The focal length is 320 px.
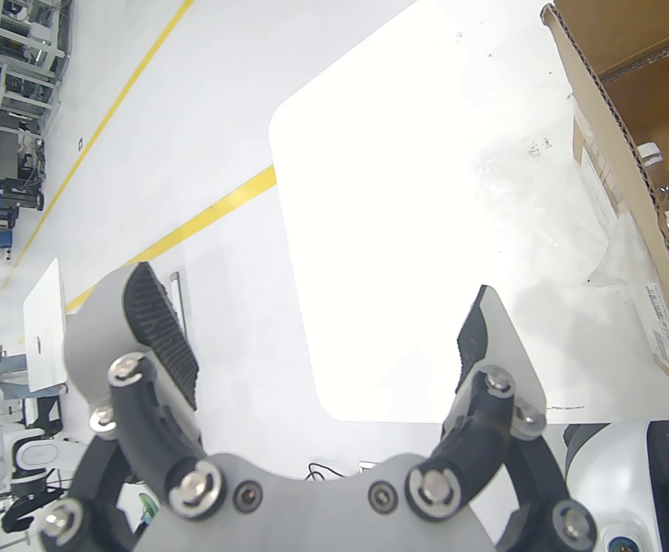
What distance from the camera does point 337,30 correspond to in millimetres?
1241

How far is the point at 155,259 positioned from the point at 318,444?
152.7 cm

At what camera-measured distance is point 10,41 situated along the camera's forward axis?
2.965m

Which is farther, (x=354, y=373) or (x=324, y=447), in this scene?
(x=324, y=447)

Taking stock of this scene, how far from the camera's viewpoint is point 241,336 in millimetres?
1555

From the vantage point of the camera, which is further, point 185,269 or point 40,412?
point 40,412

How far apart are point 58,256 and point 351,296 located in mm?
4030

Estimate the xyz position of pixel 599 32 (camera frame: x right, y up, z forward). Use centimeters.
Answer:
(17.0, 15.5, 19.2)

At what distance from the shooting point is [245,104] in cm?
153.7

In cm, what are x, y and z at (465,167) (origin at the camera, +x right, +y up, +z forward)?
(17.1, 14.2, 41.8)

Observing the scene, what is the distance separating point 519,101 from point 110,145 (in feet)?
9.851

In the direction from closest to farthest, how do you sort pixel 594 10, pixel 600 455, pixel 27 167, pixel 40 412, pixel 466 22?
pixel 594 10 → pixel 466 22 → pixel 600 455 → pixel 40 412 → pixel 27 167

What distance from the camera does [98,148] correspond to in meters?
2.570

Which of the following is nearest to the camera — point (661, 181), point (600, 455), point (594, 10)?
point (594, 10)

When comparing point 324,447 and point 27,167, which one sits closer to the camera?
point 324,447

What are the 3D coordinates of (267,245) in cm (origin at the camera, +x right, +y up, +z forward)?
(-31.0, 13.9, 145.8)

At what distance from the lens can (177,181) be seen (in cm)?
186.5

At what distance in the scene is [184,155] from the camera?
71.83 inches

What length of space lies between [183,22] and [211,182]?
111.0cm

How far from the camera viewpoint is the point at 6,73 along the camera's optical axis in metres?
3.046

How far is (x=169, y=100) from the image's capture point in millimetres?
1925

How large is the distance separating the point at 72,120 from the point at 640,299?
4332 mm

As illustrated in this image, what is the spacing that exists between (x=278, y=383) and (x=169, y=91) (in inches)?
75.17
